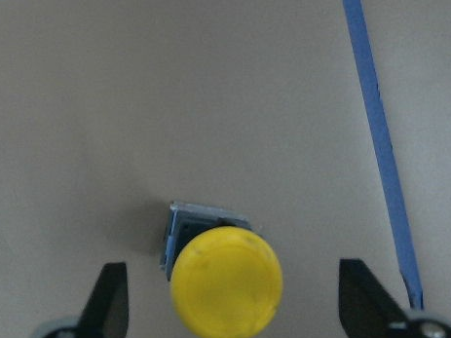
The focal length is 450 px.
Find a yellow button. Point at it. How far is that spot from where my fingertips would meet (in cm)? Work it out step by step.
Where the fingertips would meet: at (231, 280), depth ≈ 16.0 cm
Yellow button: at (227, 273), depth ≈ 15.0 cm
Forward = object depth - fingertip depth = 15.0 - 16.0 = -1.0 cm
Right of the fingertips ≈ -0.2 cm
Down from the fingertips ≈ -0.6 cm
Distance = √(forward² + right² + down²) = √((-1.0)² + (-0.2)² + (-0.6)²) = 1.2 cm
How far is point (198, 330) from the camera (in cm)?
14.9
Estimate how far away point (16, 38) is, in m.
0.218
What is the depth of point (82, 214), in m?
0.220
